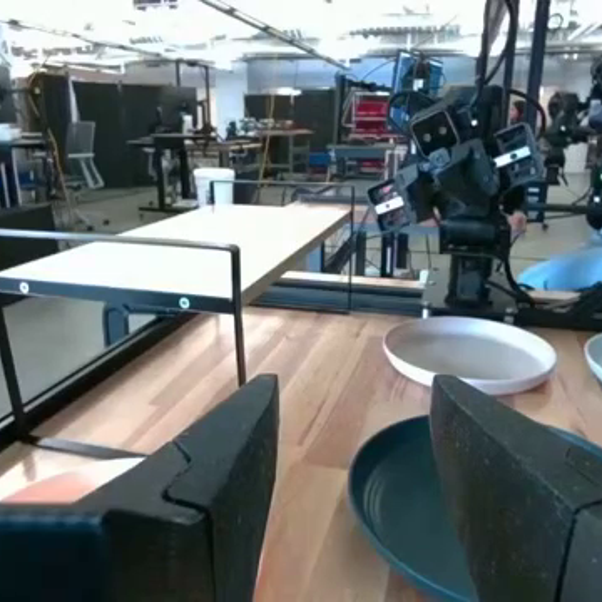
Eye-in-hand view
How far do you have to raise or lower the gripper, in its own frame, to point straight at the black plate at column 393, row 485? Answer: 196 mm down
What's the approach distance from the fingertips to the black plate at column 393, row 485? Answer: ~221 mm
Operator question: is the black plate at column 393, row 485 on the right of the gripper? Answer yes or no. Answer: Yes
